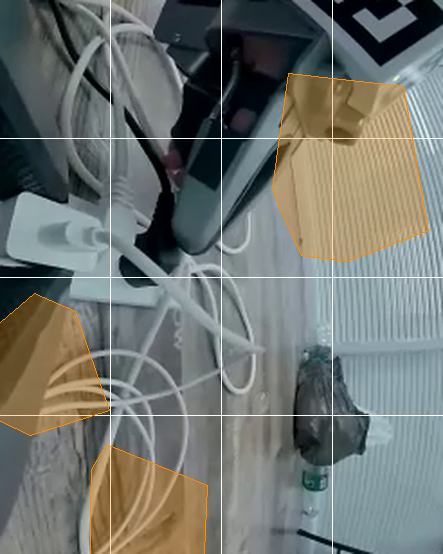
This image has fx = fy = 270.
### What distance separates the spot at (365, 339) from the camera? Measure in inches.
About 37.0 inches

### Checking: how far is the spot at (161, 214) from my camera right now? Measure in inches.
About 6.6 inches

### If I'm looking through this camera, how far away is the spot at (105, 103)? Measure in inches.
About 7.5 inches

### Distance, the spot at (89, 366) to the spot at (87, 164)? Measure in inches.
About 5.8 inches

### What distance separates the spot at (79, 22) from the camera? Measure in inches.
About 6.2 inches

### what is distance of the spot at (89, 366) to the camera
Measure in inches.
About 6.9 inches

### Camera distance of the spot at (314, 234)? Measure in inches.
About 41.0 inches

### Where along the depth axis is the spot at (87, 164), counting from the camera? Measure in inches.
About 7.0 inches

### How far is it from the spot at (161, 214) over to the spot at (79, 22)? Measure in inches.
About 7.8 inches

